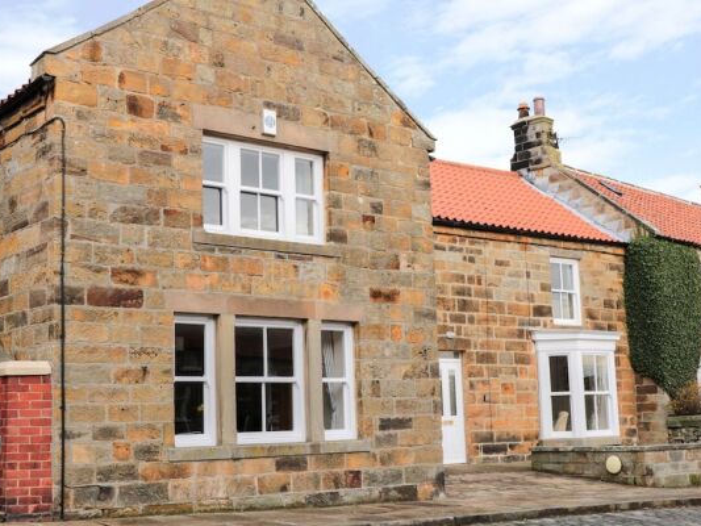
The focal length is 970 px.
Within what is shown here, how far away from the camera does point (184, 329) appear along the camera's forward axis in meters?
12.3

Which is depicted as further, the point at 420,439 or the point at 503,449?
the point at 503,449

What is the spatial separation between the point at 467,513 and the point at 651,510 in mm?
3294

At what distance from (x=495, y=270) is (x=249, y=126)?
29.7ft

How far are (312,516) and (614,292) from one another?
44.3ft

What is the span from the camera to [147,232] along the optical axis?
11.9 m

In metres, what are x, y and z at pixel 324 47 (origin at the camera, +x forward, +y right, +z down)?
(14.10, -0.38, -3.12)

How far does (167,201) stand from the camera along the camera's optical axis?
12152 mm

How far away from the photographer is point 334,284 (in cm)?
1359

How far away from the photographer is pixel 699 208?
3088 cm

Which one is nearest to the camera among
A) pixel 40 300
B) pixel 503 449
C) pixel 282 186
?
pixel 40 300

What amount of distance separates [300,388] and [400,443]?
71.3 inches

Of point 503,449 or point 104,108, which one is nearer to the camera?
point 104,108

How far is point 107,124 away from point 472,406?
10.5 m

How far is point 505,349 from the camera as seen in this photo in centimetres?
2049

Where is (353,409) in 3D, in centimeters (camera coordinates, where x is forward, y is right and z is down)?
(1367, 4, 206)

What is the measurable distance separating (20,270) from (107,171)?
1.62m

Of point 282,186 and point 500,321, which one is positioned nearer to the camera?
point 282,186

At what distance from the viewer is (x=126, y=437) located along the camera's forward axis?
1135cm

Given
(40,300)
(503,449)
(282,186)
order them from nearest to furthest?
1. (40,300)
2. (282,186)
3. (503,449)

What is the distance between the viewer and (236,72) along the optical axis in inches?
512

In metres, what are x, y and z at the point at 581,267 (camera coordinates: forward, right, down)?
(22.62, 5.35, 0.11)

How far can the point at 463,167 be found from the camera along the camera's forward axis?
81.1ft
